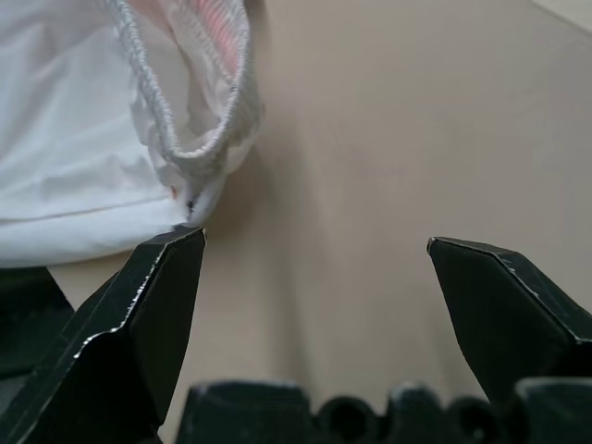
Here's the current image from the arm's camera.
Depth estimate for point 300,175, please. Tell me briefly.

It's about 0.210 m away.

what depth is point 283,335 at
Tell me briefly.

Roughly 0.171 m.

From the camera's point of view, is point 552,325 more than 0.03 m away? (Y/N)

Y

Is the camera more than 0.095 m away from point 489,381? (Y/N)

N

Tell me the depth offset from point 479,381 to point 298,351. Tell me briefly.

The gap is 0.090 m.

Say whether point 94,229 is located less than 0.3 m from the camera that shot this. (Y/N)

Y

